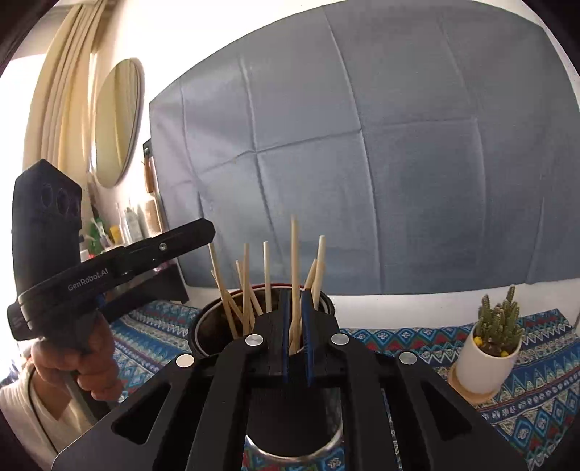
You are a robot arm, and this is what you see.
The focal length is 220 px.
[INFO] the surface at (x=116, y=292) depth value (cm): 48.8
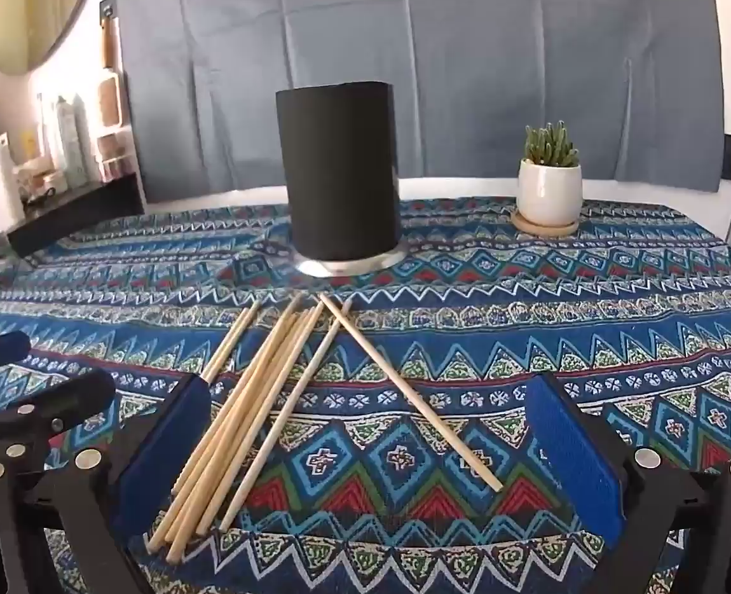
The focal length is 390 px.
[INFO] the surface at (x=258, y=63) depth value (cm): 55.9
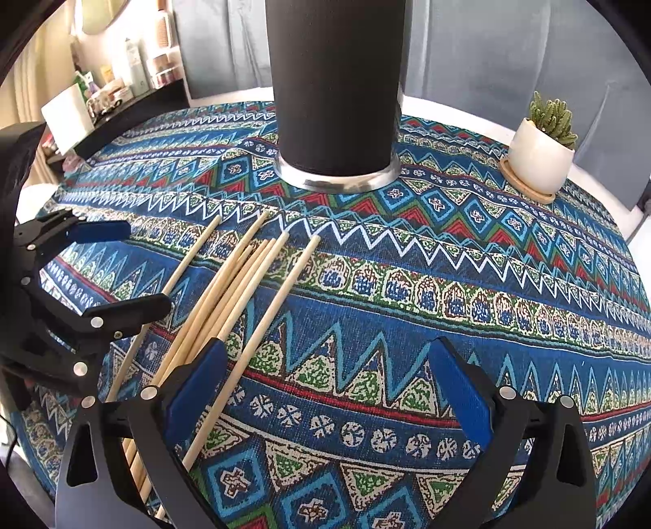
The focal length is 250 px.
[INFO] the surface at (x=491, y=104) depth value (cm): 29.4
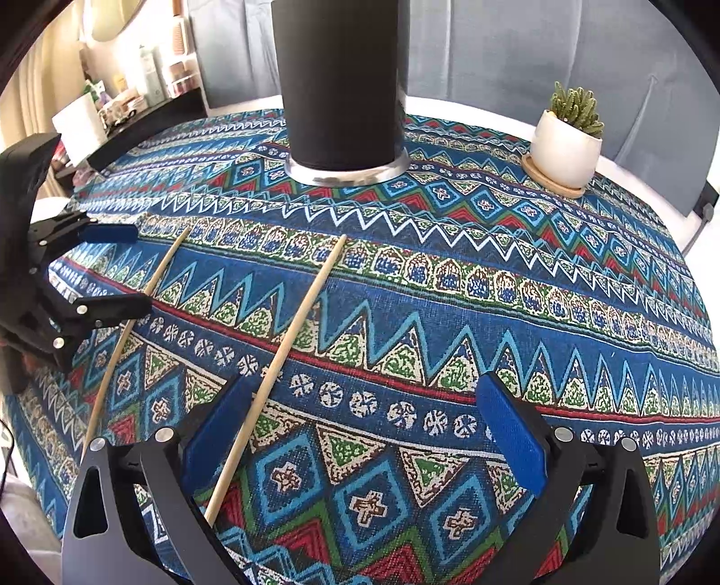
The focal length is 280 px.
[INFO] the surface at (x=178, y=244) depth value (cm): 17.7
